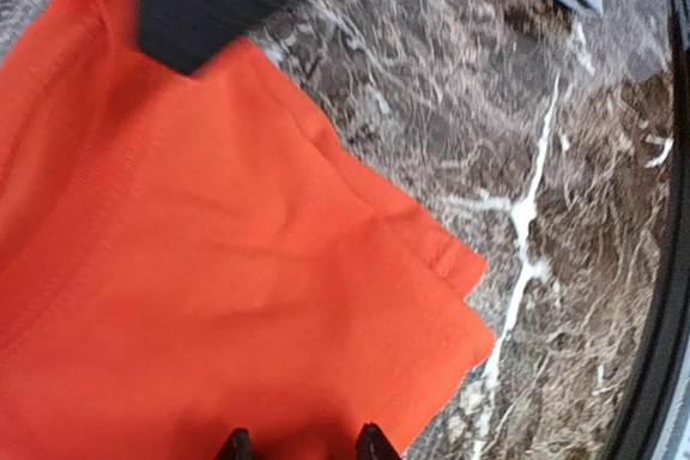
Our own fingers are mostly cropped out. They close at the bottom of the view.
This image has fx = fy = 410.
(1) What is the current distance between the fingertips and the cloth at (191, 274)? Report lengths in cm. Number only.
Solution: 5.6
